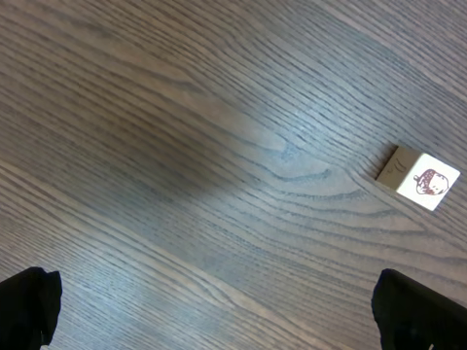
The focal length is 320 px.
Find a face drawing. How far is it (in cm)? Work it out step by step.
Location: (433, 185)
Edges: (417, 182), (448, 182)
Size in the image = 448 - 417 = 31 px
True size: about 2.0 cm
Depth = focal length * true size / size in the image = 320 * 2.0 / 31 = 20.6 cm
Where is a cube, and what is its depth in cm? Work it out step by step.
Location: (415, 174)
Edges: (406, 198), (429, 156)
Size in the image = sqrt((429 - 406)^2 + (198 - 156)^2) = 48 px
True size: about 3.0 cm
Depth = focal length * true size / size in the image = 320 * 3.0 / 48 = 20.0 cm
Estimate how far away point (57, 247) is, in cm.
25.4
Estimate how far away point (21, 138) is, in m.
0.234
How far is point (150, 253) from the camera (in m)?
0.254
